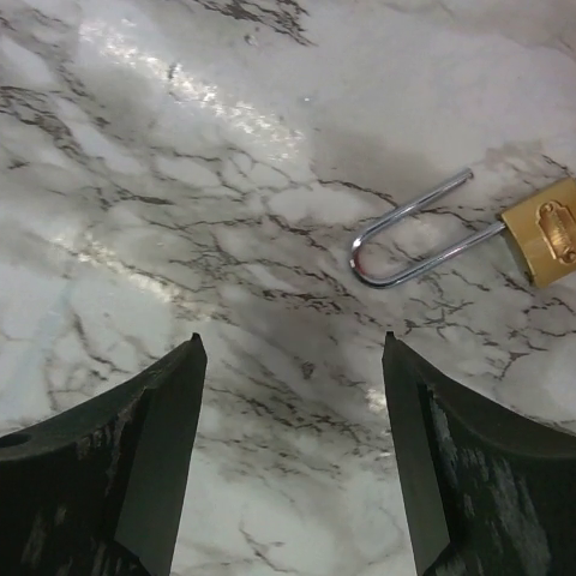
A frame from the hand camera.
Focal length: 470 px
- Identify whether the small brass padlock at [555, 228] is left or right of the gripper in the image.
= right
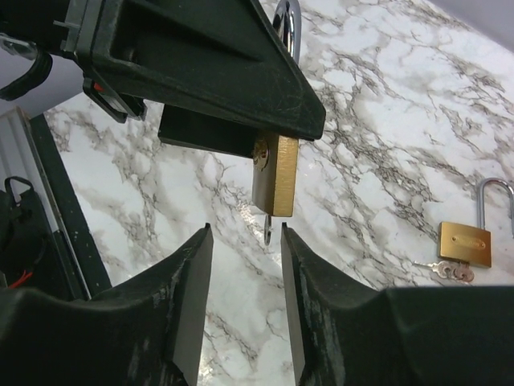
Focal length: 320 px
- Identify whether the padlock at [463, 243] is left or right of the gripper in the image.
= right
